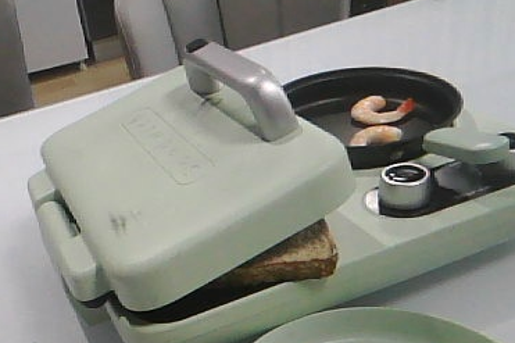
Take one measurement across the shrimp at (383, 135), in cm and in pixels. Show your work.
Physical size ≈ 3.6 cm
Opposite edges: (354, 135), (401, 135)
Apparent size = 401 - 354 = 47 px
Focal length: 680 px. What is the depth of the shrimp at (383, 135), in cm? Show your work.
Depth = focal length * physical size / apparent size = 680 * 3.6 / 47 = 52.1 cm
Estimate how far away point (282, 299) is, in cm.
42.5
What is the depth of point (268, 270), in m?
0.41
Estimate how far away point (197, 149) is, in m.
0.46
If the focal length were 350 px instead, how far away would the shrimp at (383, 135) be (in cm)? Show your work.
Depth = focal length * physical size / apparent size = 350 * 3.6 / 47 = 26.8 cm
